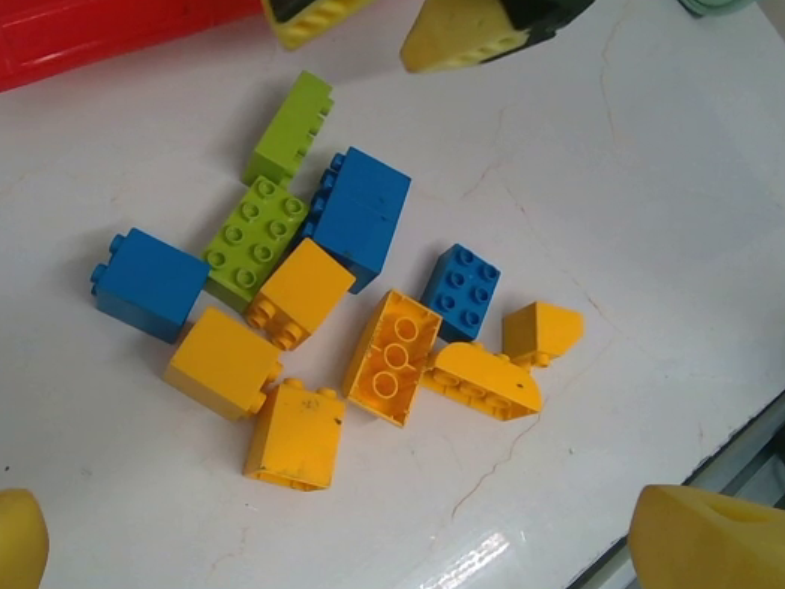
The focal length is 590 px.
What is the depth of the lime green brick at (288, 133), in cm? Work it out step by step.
True size ≈ 2.2 cm
Edge pixels: (271, 124), (310, 145)
Size in pixels = √((310 - 271)² + (145 - 124)²) = 44 px
Distance from the camera = focal length · true size / size in pixels = 590 · 2.2 / 44 = 29.5 cm
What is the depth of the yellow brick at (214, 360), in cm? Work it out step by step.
True size ≈ 3.8 cm
Edge pixels: (184, 341), (261, 389)
Size in pixels = √((261 - 184)² + (389 - 341)²) = 91 px
Distance from the camera = focal length · true size / size in pixels = 590 · 3.8 / 91 = 24.6 cm
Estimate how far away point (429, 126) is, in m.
0.38
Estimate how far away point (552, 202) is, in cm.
39.6
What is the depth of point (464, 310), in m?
0.32
